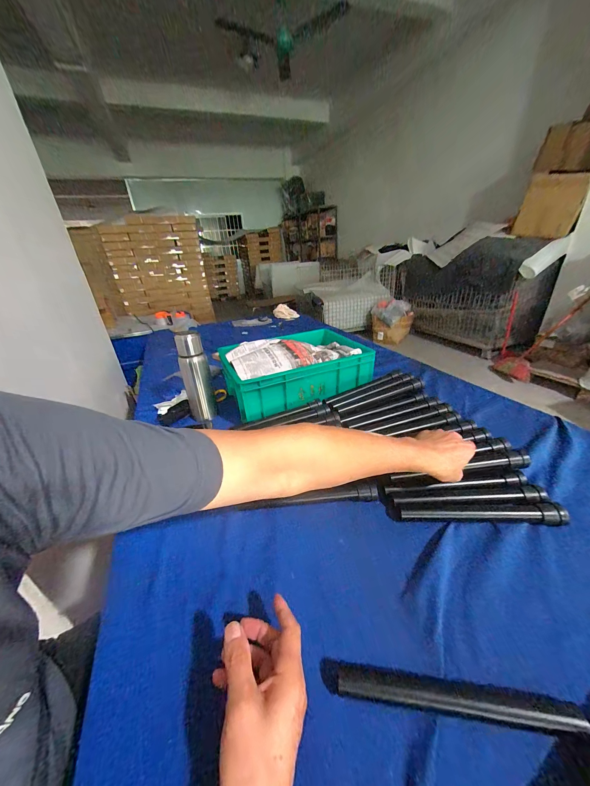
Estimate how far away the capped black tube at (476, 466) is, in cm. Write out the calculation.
Edges: (386, 485), (528, 454)
Physical size ≈ 26.4 cm
Size in the image = √((528 − 386)² + (485 − 454)²) = 145 px
Focal length ≈ 270 px
Distance from the camera = focal length × physical size ÷ size in the image = 270 × 26.4 ÷ 145 = 49.2 cm
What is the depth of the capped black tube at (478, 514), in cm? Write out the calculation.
Edges: (387, 513), (568, 513)
Physical size ≈ 29.3 cm
Size in the image = 568 − 387 = 181 px
Distance from the camera = focal length × physical size ÷ size in the image = 270 × 29.3 ÷ 181 = 43.7 cm
